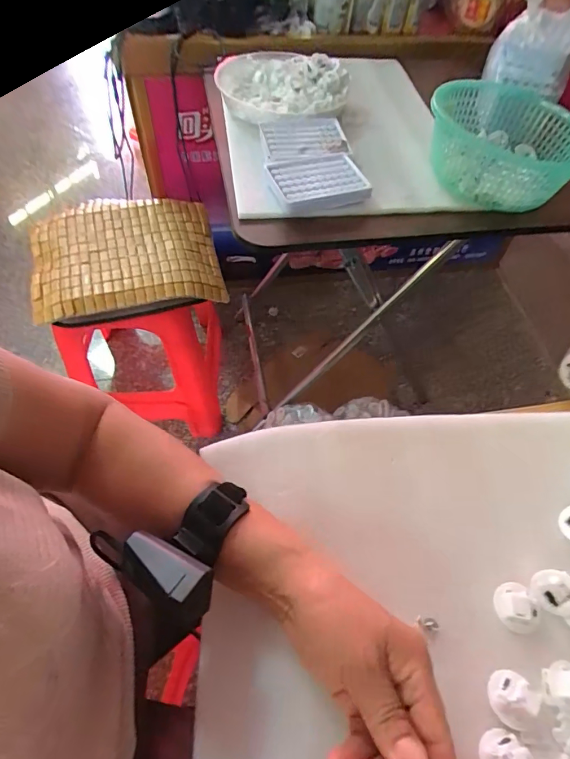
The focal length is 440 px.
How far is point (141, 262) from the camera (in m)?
0.898
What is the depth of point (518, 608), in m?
0.313
